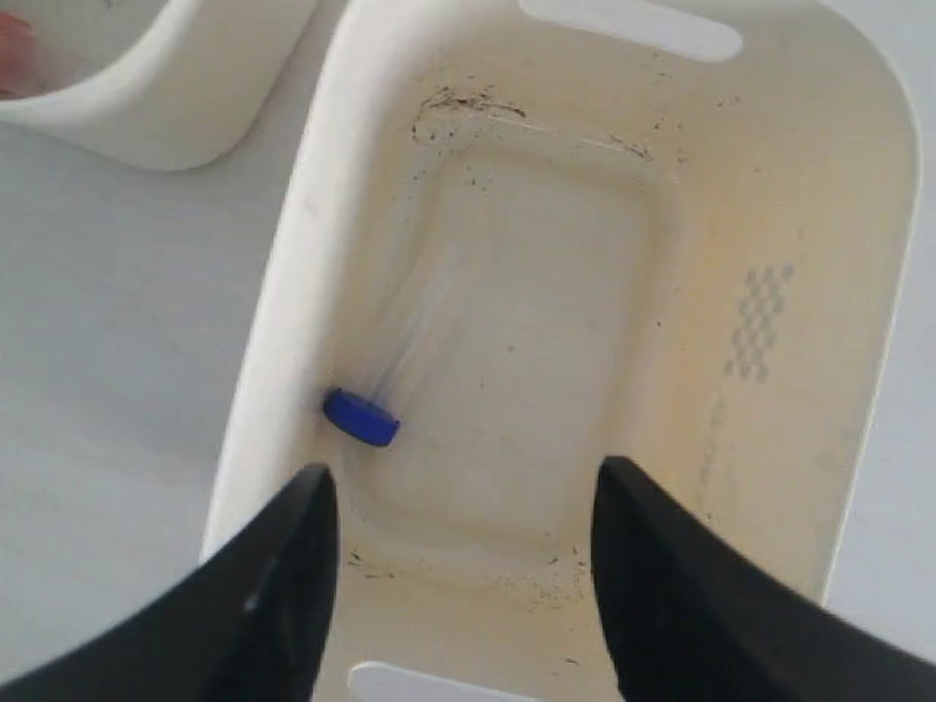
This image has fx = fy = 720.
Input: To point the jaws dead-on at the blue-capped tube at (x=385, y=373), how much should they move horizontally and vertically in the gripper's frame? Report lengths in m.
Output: You'd move 0.035 m left and 0.071 m down.
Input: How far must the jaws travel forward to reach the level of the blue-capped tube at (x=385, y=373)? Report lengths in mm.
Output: Something like 212 mm.
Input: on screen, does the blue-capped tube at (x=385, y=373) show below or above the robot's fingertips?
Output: The blue-capped tube at (x=385, y=373) appears above the robot's fingertips in the 2D image.
